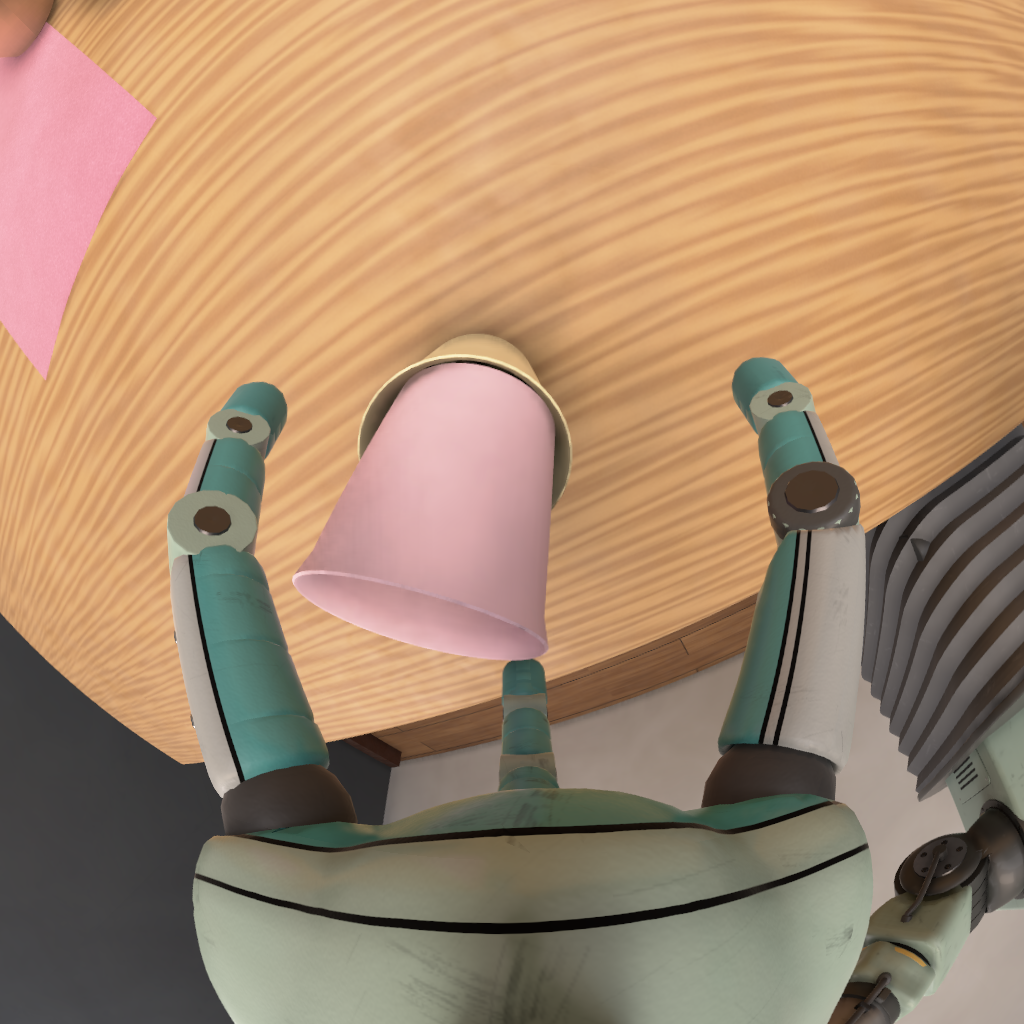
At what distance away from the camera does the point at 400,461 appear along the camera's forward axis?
126 millimetres

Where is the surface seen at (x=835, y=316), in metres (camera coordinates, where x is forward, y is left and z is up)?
(0.208, -0.204, 0.123)

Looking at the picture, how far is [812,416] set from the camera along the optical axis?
8.0cm

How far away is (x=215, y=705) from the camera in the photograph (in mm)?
45

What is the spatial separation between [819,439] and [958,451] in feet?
1.29

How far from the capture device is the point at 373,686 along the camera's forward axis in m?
0.42

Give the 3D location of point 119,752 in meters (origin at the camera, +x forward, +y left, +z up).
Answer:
(0.920, 1.330, -0.815)

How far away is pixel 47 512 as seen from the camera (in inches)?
11.57

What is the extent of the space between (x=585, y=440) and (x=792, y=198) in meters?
0.20

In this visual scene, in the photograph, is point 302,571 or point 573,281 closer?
point 302,571

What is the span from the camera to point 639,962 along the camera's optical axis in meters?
0.02

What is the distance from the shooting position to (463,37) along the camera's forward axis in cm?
12.9

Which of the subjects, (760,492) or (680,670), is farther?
(680,670)

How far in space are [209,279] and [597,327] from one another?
23.3cm

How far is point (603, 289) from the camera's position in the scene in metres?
0.21

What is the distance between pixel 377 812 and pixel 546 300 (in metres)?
2.35

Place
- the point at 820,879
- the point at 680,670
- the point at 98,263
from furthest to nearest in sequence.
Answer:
1. the point at 680,670
2. the point at 98,263
3. the point at 820,879

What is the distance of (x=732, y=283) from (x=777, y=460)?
187 millimetres

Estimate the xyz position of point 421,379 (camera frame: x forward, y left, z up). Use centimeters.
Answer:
(15.2, 3.2, 4.7)

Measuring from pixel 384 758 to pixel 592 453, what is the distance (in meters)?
2.25

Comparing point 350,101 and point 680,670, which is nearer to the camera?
point 350,101

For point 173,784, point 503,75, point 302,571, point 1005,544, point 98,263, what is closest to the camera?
point 302,571

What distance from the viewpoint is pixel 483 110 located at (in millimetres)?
156
